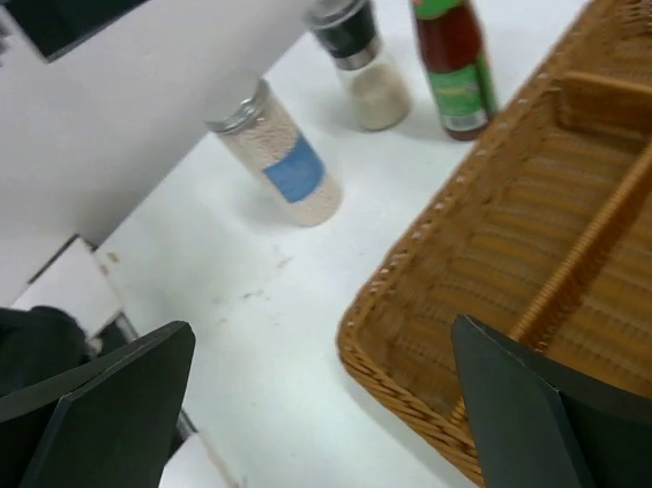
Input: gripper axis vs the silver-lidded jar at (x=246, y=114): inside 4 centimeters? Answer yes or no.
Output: no
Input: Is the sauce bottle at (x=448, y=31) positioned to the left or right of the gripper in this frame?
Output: right
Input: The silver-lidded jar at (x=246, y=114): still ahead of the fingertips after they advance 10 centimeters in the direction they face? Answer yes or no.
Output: yes
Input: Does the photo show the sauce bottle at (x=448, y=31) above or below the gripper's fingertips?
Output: above
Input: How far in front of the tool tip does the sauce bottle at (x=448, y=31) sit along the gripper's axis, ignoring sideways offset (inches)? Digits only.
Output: 10.6
